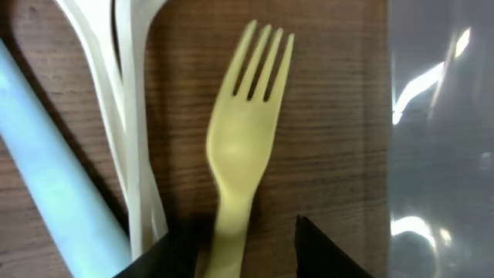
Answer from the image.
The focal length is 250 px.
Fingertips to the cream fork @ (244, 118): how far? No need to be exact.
around 4 centimetres
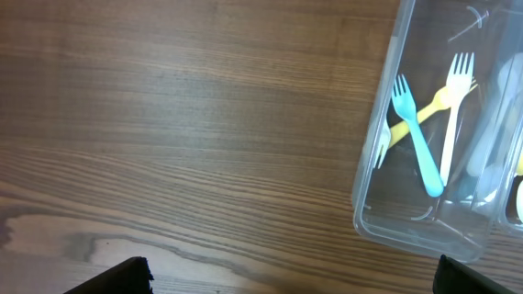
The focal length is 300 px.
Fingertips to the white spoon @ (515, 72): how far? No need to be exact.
around 43 centimetres
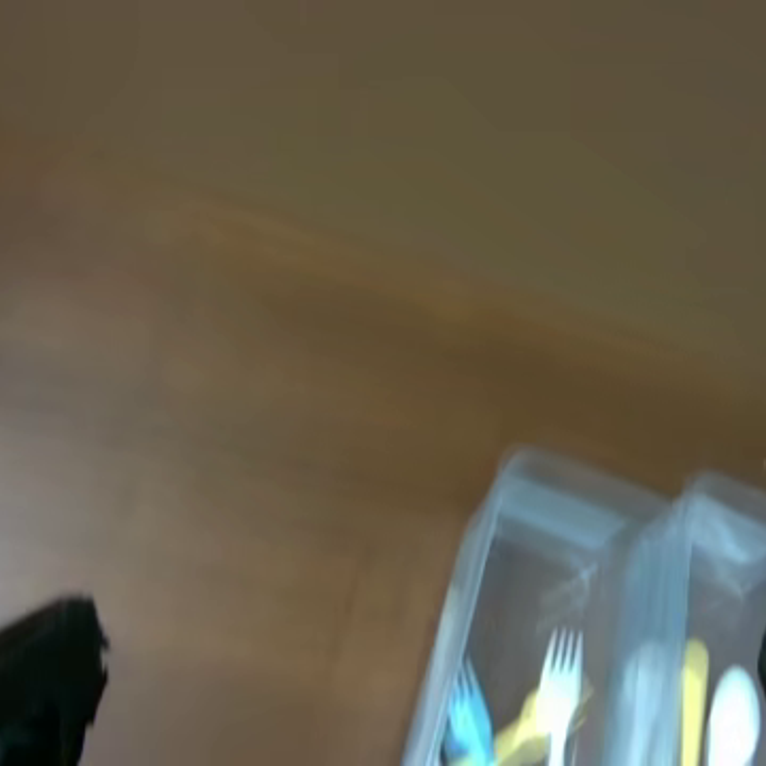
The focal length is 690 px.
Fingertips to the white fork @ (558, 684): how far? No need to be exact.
around 44 centimetres
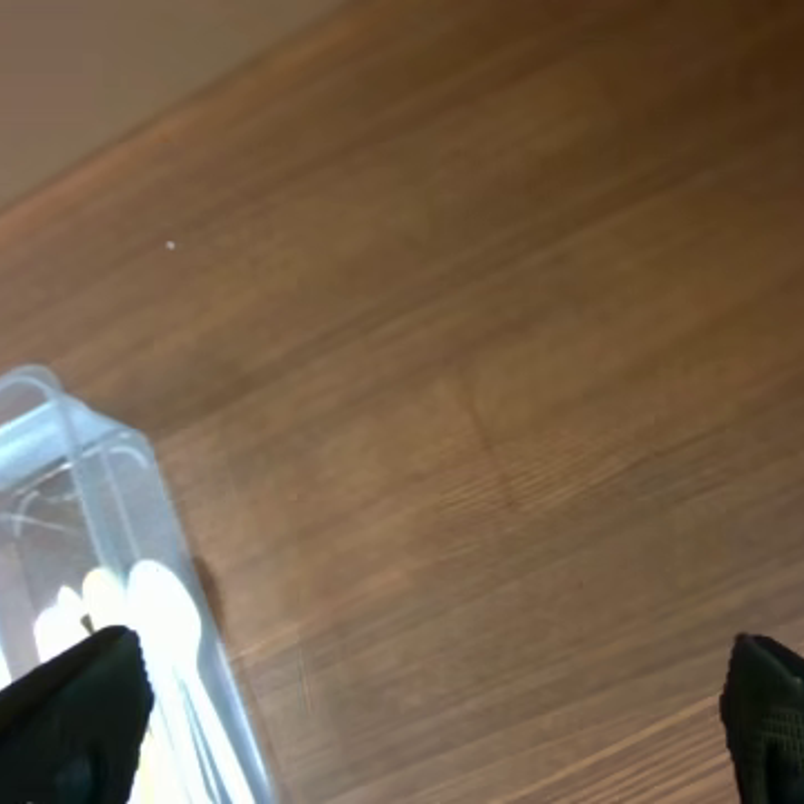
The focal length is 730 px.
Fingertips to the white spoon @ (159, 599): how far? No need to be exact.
around 38 centimetres
